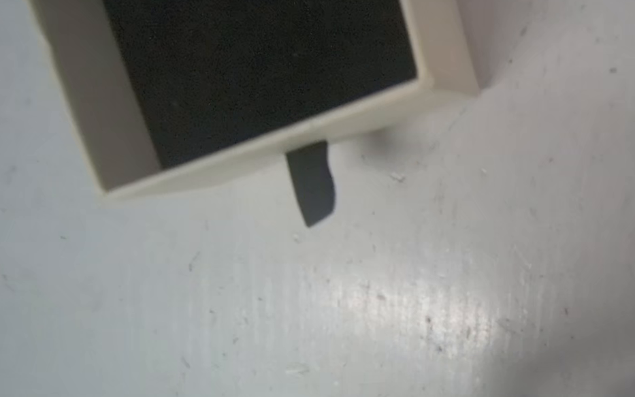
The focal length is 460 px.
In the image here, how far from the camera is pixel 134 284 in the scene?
15.1 cm

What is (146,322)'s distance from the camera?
0.152 meters

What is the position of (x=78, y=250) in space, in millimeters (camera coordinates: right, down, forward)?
(-68, 15, 160)

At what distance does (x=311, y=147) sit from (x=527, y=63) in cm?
4.7

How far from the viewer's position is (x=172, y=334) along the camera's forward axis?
0.483 feet

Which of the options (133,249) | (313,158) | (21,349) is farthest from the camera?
(21,349)

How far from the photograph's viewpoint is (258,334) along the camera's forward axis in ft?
0.431

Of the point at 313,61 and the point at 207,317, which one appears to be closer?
the point at 313,61

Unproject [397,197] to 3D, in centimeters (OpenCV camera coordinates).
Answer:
(1.9, 0.0, 10.4)

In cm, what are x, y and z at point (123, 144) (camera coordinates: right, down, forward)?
(-3.9, -1.0, 11.4)

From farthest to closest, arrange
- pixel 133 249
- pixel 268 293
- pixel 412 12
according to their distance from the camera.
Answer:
pixel 133 249, pixel 268 293, pixel 412 12

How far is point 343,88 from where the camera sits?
0.099 meters

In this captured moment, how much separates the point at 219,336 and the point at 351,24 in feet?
0.289

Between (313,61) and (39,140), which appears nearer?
(313,61)

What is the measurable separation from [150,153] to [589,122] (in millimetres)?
98

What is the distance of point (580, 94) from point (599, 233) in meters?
0.027

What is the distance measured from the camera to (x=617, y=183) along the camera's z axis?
8.0cm

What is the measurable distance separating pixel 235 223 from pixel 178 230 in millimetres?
19

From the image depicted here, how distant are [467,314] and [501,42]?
0.184ft

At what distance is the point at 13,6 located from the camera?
15.3 cm

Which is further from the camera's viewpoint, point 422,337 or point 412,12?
point 422,337

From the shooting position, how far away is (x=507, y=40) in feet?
0.286

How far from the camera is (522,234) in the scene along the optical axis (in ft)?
0.300
